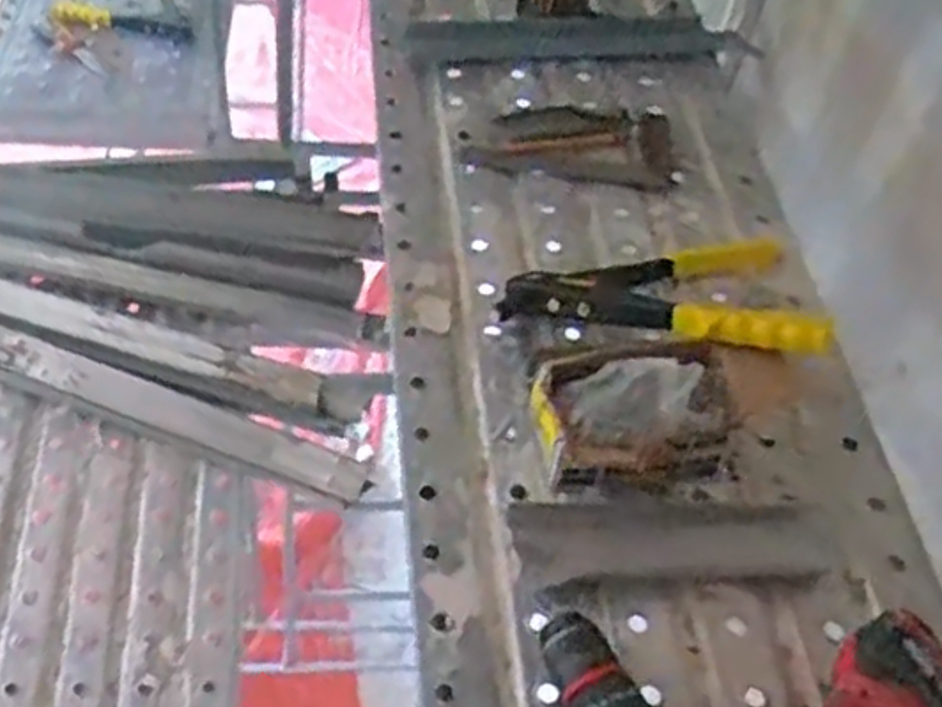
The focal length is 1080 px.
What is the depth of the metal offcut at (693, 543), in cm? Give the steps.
Opposite edges: (511, 543), (836, 543)
True span ≈ 22.9 cm
Span in the image = 836 - 511 = 325 px
Distance = focal length × true span / span in the image = 1080 × 22.9 / 325 = 76.1 cm
